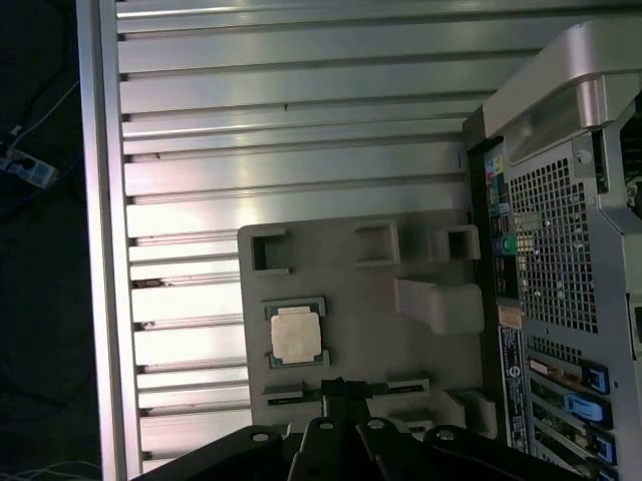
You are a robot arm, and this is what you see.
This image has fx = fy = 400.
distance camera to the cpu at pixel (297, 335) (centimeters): 35.0
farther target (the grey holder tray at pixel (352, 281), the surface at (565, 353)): grey holder tray at pixel (352, 281)
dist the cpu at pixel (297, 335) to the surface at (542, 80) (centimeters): 26.3
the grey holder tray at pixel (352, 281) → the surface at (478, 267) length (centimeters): 11.8
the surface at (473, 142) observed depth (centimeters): 35.1
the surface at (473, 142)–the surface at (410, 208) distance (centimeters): 8.0
